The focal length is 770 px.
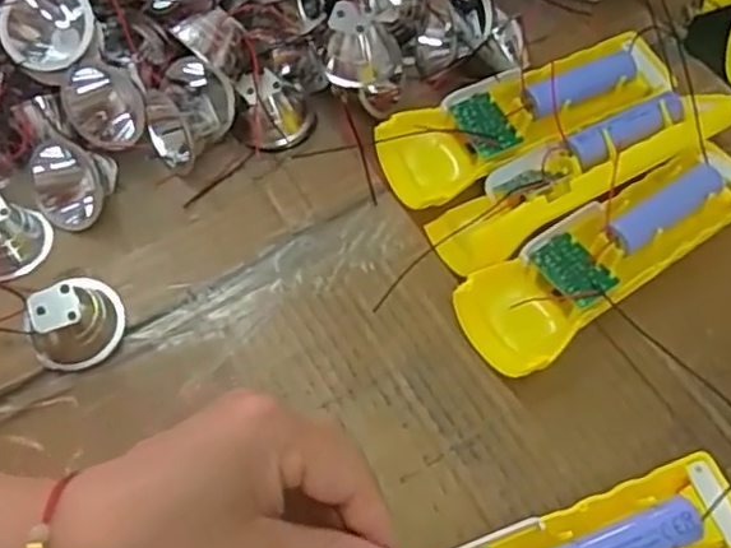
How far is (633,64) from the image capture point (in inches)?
15.24

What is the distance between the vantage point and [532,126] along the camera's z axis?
1.250ft

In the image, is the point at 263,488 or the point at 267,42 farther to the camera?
the point at 267,42

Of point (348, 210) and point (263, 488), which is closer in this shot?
point (263, 488)

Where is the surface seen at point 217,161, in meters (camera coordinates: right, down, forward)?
(-0.076, -0.058, 0.401)

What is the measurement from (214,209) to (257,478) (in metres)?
0.179

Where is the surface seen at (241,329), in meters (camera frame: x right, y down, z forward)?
(-0.058, 0.026, 0.364)

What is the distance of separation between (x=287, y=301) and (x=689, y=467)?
7.40 inches

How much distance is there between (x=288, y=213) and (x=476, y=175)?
0.309 feet

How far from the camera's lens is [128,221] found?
38.5 centimetres

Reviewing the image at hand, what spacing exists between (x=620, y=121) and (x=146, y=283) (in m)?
0.237

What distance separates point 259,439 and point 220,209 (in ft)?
0.555

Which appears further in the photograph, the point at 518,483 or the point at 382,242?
the point at 382,242

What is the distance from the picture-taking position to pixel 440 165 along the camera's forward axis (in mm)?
383

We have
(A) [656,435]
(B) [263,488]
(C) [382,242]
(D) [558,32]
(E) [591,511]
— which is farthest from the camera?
(D) [558,32]

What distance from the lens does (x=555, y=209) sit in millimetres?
346

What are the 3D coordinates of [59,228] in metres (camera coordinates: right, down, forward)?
(-0.148, -0.022, 0.377)

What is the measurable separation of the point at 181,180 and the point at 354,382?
0.456ft

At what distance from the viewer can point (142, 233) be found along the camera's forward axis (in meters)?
0.380

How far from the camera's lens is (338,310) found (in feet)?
1.199

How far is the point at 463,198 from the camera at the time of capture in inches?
14.86

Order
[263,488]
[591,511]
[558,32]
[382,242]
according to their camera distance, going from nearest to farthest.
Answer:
1. [263,488]
2. [591,511]
3. [382,242]
4. [558,32]

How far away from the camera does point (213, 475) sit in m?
0.241
